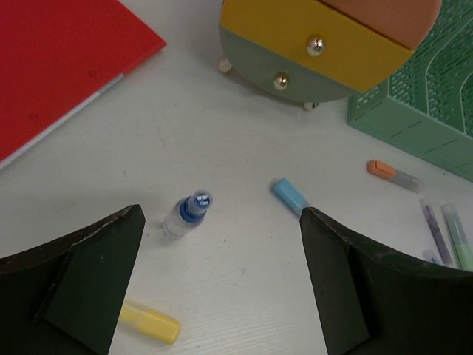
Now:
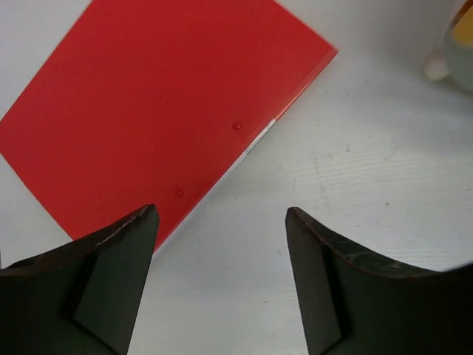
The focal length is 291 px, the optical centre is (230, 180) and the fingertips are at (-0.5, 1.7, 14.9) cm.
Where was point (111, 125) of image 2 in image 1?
out of view
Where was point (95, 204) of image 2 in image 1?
out of view
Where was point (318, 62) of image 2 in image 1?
[154, 46]
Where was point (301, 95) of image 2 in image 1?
[142, 65]
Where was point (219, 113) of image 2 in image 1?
[76, 63]
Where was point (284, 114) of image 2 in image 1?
[130, 73]
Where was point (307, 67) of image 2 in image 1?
[147, 47]
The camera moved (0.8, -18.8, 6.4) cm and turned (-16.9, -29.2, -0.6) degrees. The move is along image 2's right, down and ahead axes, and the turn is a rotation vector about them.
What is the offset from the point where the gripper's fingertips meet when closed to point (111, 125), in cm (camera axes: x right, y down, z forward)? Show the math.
In image 1: out of view, so can't triangulate
Depth by eye ~ 30.4 cm
Right of the camera ~ -12.6 cm
Down from the camera ~ -5.8 cm
Offset = (right, down, depth) - fingertips = (-12.6, -5.8, 30.4) - (-0.5, 1.7, 14.9) = (-12.1, -7.5, 15.5) cm
Would closing now pinch that exact spot? no
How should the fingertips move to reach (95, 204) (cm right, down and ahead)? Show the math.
In image 1: out of view, so can't triangulate
Depth by eye ~ 30.5 cm
Right of the camera ~ -14.3 cm
Down from the camera ~ 2.6 cm
Offset = (right, down, depth) - fingertips = (-14.3, 2.6, 30.5) - (-0.5, 1.7, 14.9) = (-13.8, 0.9, 15.6) cm
Would closing now pinch that exact spot? no
